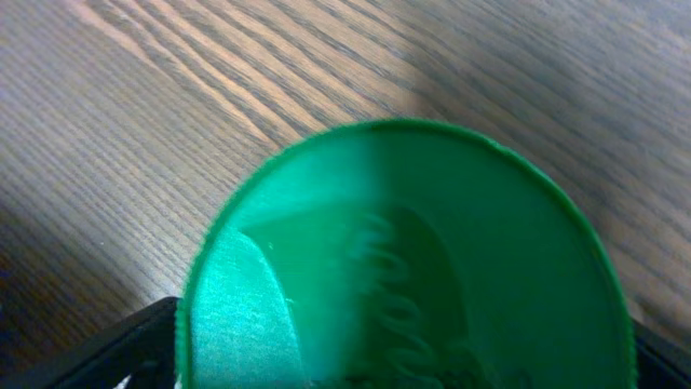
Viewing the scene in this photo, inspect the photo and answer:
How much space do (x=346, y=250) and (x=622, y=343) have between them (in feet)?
0.143

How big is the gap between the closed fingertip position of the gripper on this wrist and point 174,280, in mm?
76

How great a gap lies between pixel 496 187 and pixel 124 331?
3.03 inches

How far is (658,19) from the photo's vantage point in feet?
0.500

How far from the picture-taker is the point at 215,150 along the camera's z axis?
0.144 metres

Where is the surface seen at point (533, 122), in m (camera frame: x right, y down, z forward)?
(0.077, -0.030, 0.144)

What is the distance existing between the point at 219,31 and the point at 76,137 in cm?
7.6

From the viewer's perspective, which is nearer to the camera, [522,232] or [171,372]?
[522,232]

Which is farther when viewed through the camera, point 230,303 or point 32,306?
point 32,306

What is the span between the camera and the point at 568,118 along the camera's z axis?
14.4 centimetres

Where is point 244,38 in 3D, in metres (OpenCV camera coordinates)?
(-0.046, -0.070, 0.155)

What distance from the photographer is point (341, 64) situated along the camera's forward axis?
15.1cm

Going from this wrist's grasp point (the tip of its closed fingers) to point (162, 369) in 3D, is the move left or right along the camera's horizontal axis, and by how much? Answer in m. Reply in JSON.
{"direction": "left", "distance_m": 0.044}

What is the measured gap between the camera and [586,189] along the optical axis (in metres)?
0.138

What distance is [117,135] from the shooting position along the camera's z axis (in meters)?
0.147

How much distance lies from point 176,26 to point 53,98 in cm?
6.2

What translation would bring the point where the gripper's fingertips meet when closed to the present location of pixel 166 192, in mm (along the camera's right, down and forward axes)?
(-72, -35, 46)

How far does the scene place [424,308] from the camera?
0.178ft

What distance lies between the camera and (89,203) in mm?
141

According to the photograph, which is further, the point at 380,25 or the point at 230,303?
the point at 380,25

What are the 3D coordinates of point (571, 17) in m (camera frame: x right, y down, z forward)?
(0.099, -0.079, 0.154)

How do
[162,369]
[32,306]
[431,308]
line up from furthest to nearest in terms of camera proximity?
[32,306] > [162,369] > [431,308]

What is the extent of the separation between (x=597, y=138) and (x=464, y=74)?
6.0 centimetres

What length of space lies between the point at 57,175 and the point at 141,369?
10.9 centimetres

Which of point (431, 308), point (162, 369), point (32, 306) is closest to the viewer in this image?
point (431, 308)

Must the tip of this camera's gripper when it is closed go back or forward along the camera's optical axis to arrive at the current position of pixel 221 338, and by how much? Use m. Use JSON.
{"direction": "back", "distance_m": 0.041}

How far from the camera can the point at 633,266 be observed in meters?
0.131
